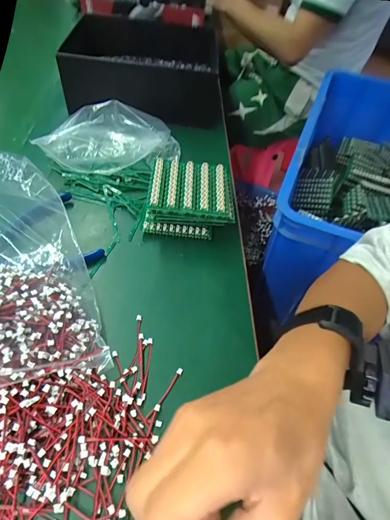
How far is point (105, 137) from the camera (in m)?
0.387
